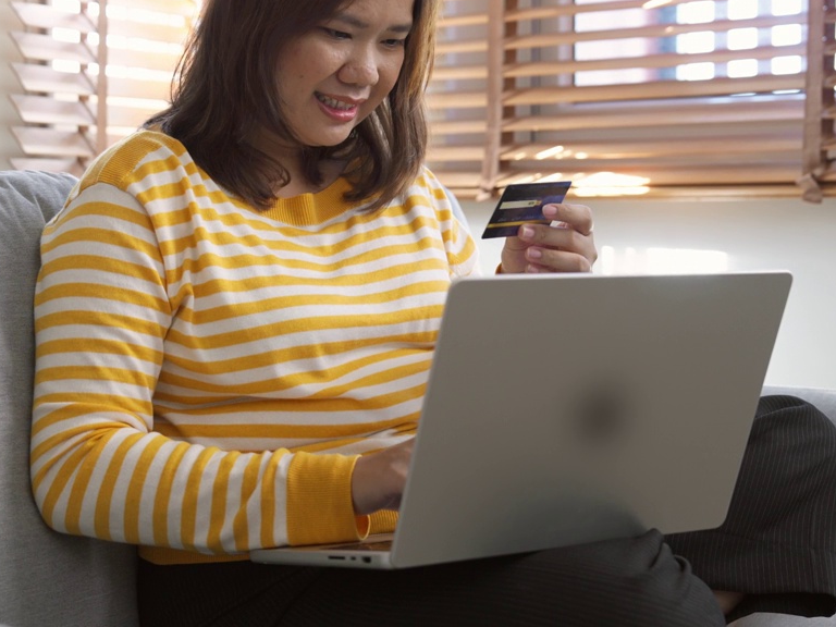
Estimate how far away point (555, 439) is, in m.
0.898
